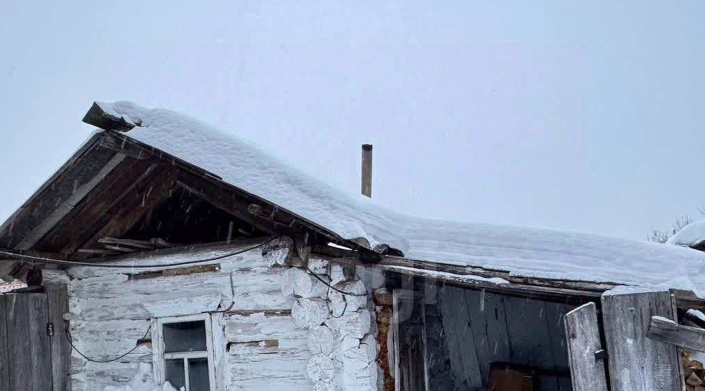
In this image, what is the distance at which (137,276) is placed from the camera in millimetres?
6849

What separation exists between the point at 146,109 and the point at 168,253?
1516 millimetres

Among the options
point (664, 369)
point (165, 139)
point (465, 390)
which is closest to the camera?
point (664, 369)

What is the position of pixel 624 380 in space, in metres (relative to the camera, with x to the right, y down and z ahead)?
(1.86, 1.27, 4.59)

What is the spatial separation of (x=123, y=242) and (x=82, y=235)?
657 mm

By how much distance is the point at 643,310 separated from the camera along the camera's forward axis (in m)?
4.56

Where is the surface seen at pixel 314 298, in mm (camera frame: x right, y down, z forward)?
(-339, 919, 5923)

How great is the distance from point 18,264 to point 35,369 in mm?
1144

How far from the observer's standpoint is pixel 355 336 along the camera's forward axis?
578 cm

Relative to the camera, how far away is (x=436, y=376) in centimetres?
956

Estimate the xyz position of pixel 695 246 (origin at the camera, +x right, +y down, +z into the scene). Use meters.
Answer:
(4.94, 0.74, 9.65)

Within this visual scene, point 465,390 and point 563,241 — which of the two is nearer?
point 563,241

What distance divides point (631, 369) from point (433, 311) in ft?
15.4

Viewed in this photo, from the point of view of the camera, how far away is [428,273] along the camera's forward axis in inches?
202

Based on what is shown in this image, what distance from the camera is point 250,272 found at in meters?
6.24

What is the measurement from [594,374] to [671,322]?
0.64 m

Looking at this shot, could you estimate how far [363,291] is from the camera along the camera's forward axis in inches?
231

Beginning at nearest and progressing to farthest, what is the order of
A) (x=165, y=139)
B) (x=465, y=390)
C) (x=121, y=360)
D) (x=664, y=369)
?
(x=664, y=369)
(x=165, y=139)
(x=121, y=360)
(x=465, y=390)

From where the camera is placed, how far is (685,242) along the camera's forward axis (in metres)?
9.52

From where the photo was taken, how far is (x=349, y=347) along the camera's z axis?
5.79 meters

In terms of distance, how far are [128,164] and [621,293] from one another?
4.39 m

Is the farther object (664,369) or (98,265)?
(98,265)
